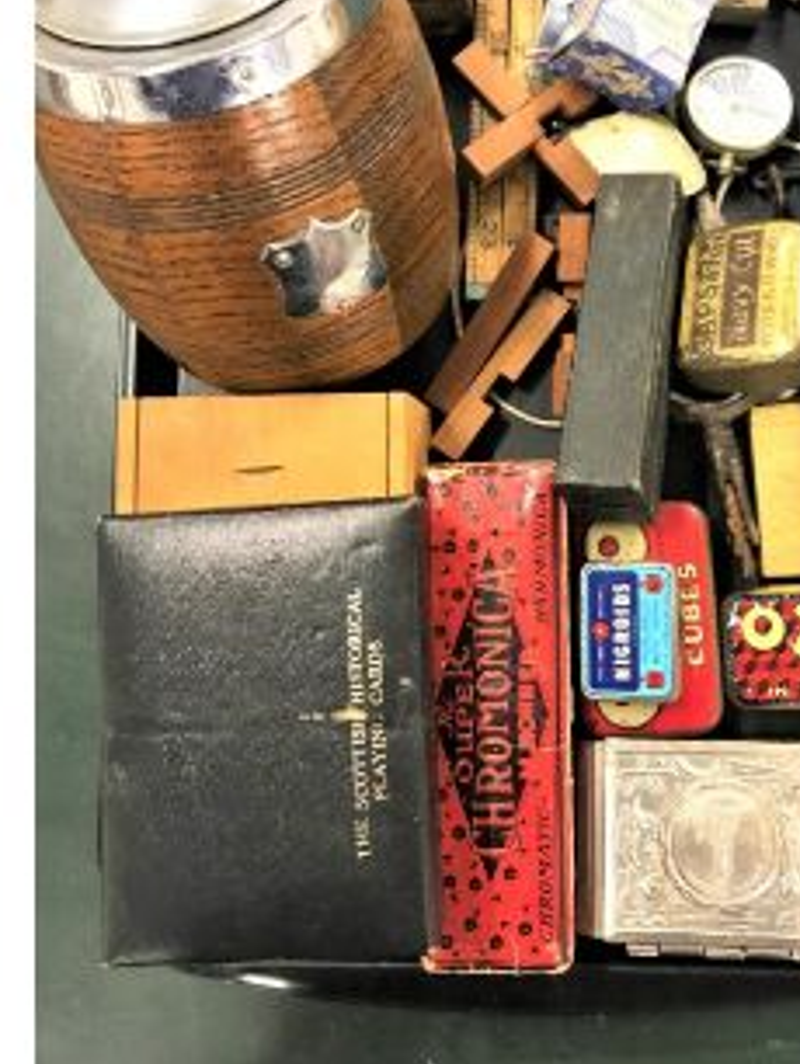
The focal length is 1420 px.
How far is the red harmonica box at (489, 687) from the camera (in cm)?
50.4
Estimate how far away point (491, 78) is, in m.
0.583
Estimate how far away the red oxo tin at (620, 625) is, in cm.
54.4
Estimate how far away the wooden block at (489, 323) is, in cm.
57.3
